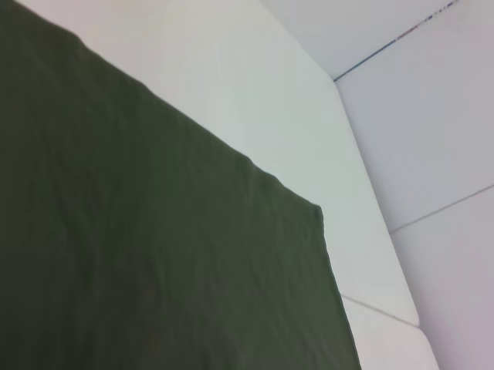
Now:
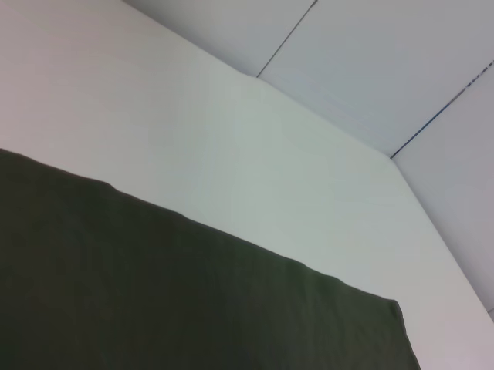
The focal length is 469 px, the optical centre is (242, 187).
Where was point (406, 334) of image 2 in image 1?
[323, 235]
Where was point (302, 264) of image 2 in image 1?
[248, 159]
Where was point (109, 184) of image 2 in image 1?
[78, 38]
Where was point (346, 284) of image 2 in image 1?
[283, 184]
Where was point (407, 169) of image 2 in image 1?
[346, 95]
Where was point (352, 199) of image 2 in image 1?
[296, 111]
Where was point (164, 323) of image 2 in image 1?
[126, 183]
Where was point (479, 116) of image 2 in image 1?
[423, 56]
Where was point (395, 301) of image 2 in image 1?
[319, 207]
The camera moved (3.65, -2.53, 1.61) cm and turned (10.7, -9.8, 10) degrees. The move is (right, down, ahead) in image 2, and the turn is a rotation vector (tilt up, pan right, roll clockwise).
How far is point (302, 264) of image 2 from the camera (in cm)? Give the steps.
In image 1: (248, 159)
Lens distortion: small
With the camera's turn undone = (248, 159) rotated by (-10.7, 9.8, -10) degrees = (332, 239)
Shift in x = 332 - 302 = 30 px
Pixels from centre = 332 - 242 = 90 px
Depth = (focal length · move right - pixels from centre · move ahead) / shift = (469 · 3.65 - 90 · 1.61) / 30 = (1711.85 - 144.9) / 30 = 1566.95 / 30 = 52.2 cm
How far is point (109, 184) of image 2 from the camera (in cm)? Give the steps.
In image 1: (78, 38)
Lens distortion: small
With the camera's turn undone = (78, 38) rotated by (-10.7, 9.8, -10) degrees = (154, 156)
Shift in x = 154 - 109 = 45 px
Pixels from centre = 154 - 242 = -88 px
Depth = (focal length · move right - pixels from centre · move ahead) / shift = (469 · 3.65 - (-88) · 1.61) / 45 = (1711.85 - (-141.68)) / 45 = 1853.53 / 45 = 41.2 cm
